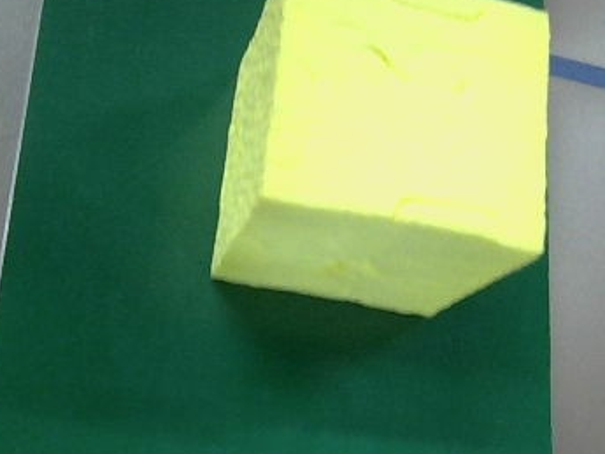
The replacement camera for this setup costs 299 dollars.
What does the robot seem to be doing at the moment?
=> It seems to be looking down at a yellow block, perhaps getting ready to pick it up.
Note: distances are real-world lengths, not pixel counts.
Give me the direct distance from the spot at column 220, row 235 to the spot at column 495, row 118. Round it.
=> about 3 inches
The block at column 383, row 128 to the spot at column 37, row 347, how far? Round it.
=> about 4 inches
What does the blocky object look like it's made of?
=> Probably foam
How far is the spot at column 535, row 372 beyond the spot at column 495, row 118 as seen from the camera? Round it.
=> about 2 inches
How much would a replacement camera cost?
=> 299 dollars
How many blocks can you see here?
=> There is one block in view.
